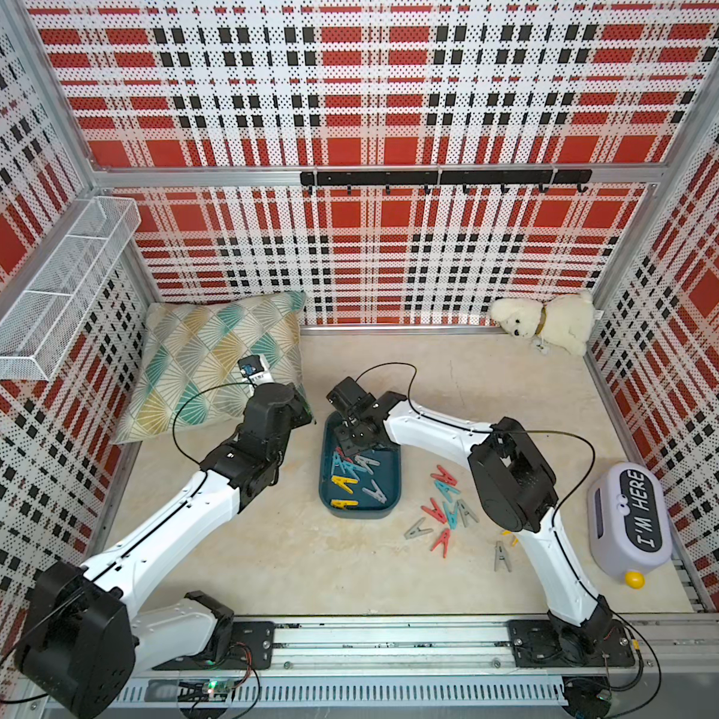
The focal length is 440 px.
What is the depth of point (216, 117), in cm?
84.1
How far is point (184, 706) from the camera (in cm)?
70.6
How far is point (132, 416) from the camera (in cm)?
92.2
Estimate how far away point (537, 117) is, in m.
0.851
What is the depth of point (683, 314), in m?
0.907
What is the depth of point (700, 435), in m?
0.864
